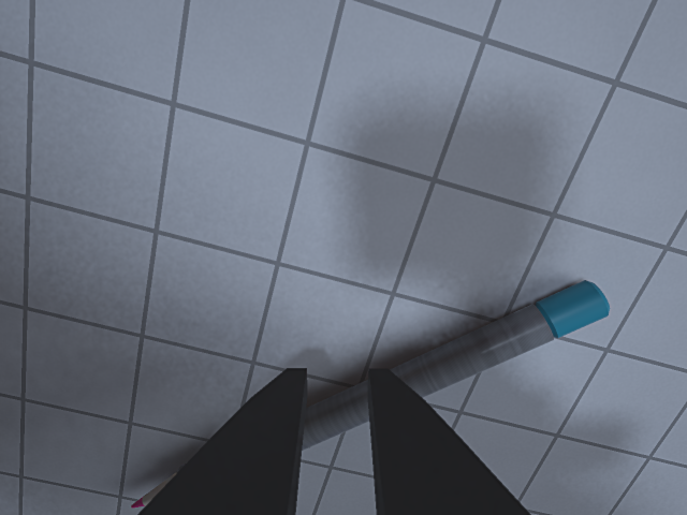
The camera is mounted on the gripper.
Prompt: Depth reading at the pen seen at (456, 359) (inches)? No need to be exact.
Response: The camera sees the pen seen at (456, 359) at a depth of 4 in.

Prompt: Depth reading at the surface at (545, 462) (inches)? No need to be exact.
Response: The camera sees the surface at (545, 462) at a depth of 5 in.

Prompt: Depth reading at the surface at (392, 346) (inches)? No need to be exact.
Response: The camera sees the surface at (392, 346) at a depth of 4 in.

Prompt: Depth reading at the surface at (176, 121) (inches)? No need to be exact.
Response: The camera sees the surface at (176, 121) at a depth of 4 in.

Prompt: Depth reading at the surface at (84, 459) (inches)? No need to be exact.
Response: The camera sees the surface at (84, 459) at a depth of 5 in.

